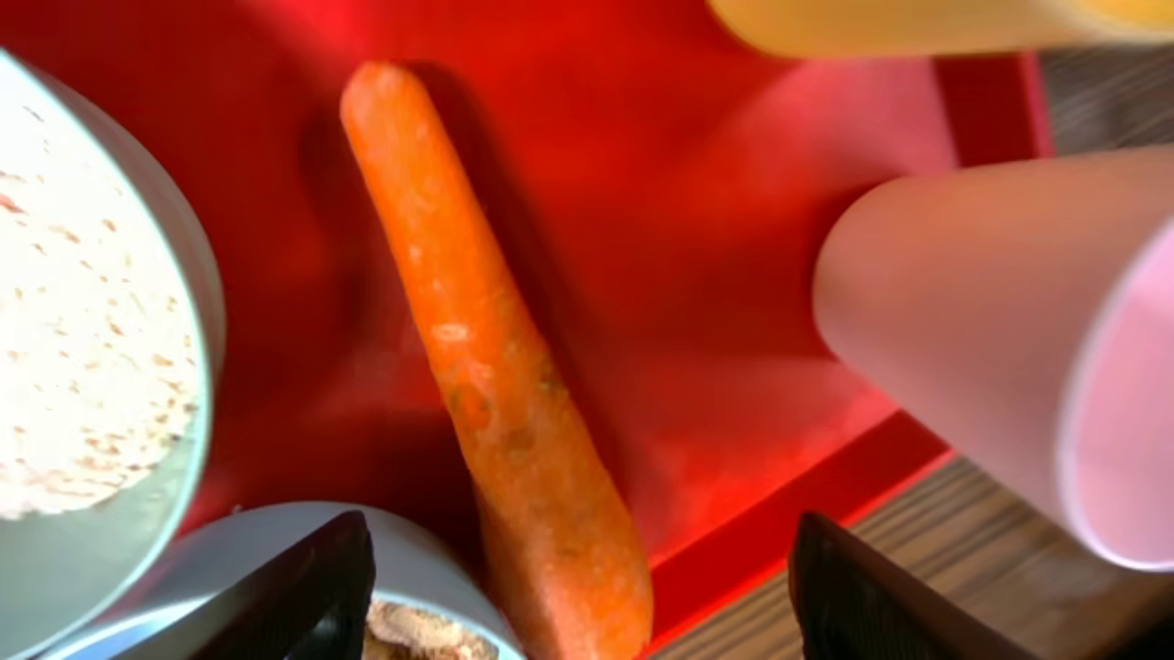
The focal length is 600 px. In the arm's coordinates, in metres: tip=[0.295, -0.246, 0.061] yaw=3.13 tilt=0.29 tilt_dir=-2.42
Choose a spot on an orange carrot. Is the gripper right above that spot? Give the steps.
Orange carrot: pixel (487, 367)
Where the gripper would land: (551, 454)
Error right in the picture ≈ -0.013 m
Error up in the picture ≈ 0.018 m
Picture right, in the arm's axes = (cos(yaw), sin(yaw)) = (cos(3.13), sin(3.13)) = (-1.000, 0.012)
Picture up, in the arm's axes = (-sin(yaw), cos(yaw)) = (-0.012, -1.000)
Move = error right × picture right + error up × picture up = -0.013 × (-1.000, 0.012) + 0.018 × (-0.012, -1.000) = (0.013, -0.018) m
Target = tip + move = (0.295, -0.246) + (0.013, -0.018) = (0.308, -0.264) m
Distance to move = √(0.013² + (-0.018)²) = 0.022 m
Lined up (within 0.02 m)? 0.022 ≥ 0.02, so no
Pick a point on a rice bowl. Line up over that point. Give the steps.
Rice bowl: pixel (74, 349)
Where the gripper would land: (551, 454)
Error right in the picture ≈ -0.097 m
Error up in the picture ≈ 0.020 m
Picture right, in the arm's axes = (cos(yaw), sin(yaw)) = (cos(3.13), sin(3.13)) = (-1.000, 0.012)
Picture up, in the arm's axes = (-sin(yaw), cos(yaw)) = (-0.012, -1.000)
Move = error right × picture right + error up × picture up = -0.097 × (-1.000, 0.012) + 0.020 × (-0.012, -1.000) = (0.097, -0.021) m
Target = tip + move = (0.295, -0.246) + (0.097, -0.021) = (0.392, -0.267) m
Distance to move = √(0.097² + (-0.021)²) = 0.099 m
Lined up before the move (within 0.02 m)? 0.099 ≥ 0.02, so no
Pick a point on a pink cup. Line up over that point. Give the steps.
Pink cup: pixel (989, 330)
Where the gripper would land: (551, 454)
Error right in the picture ≈ 0.068 m
Error up in the picture ≈ 0.033 m
Picture right, in the arm's axes = (cos(yaw), sin(yaw)) = (cos(3.13), sin(3.13)) = (-1.000, 0.012)
Picture up, in the arm's axes = (-sin(yaw), cos(yaw)) = (-0.012, -1.000)
Move = error right × picture right + error up × picture up = 0.068 × (-1.000, 0.012) + 0.033 × (-0.012, -1.000) = (-0.068, -0.032) m
Target = tip + move = (0.295, -0.246) + (-0.068, -0.032) = (0.227, -0.278) m
Distance to move = √((-0.068)² + (-0.032)²) = 0.075 m
Lined up before the move (within 0.02 m)? 0.075 ≥ 0.02, so no
